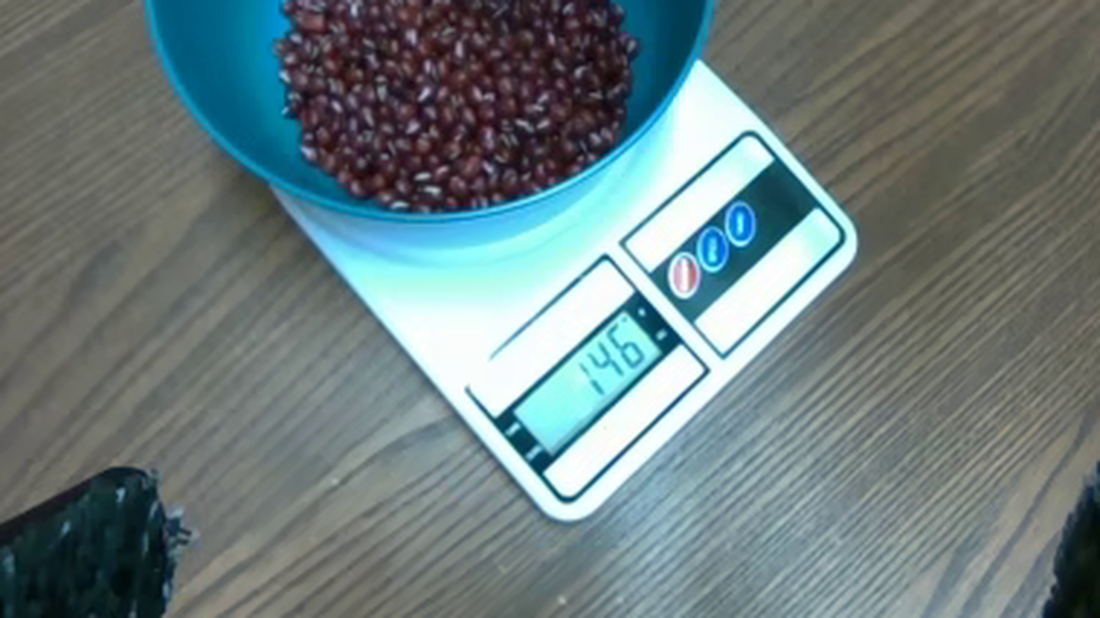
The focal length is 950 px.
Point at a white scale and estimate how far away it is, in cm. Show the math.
Pixel: (579, 317)
Endpoints: (421, 366), (733, 97)
Apparent size = sqrt((733 - 421)^2 + (366 - 97)^2) = 412 px
Actual size ≈ 15.0 cm
Depth = focal length * actual size / apparent size = 950 * 15.0 / 412 = 34.6 cm
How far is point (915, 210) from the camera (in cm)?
37.4
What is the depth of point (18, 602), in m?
0.074
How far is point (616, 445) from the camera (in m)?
0.321
